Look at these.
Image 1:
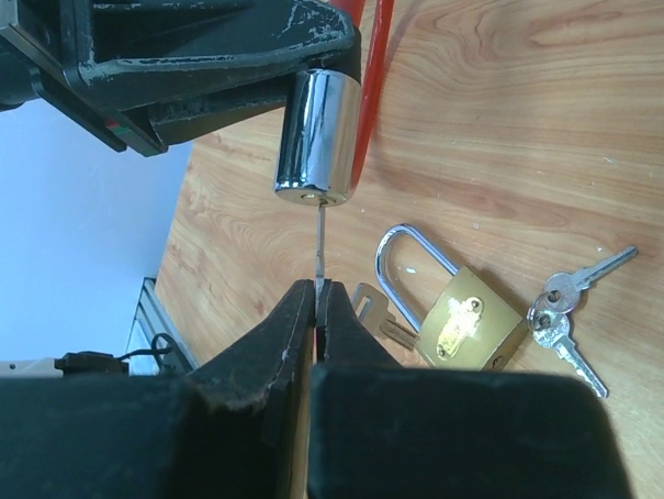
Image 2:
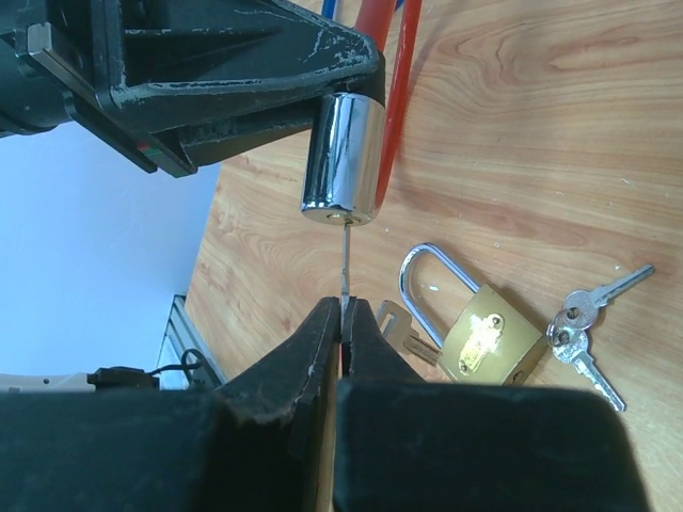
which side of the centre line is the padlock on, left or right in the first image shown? right
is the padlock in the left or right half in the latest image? right
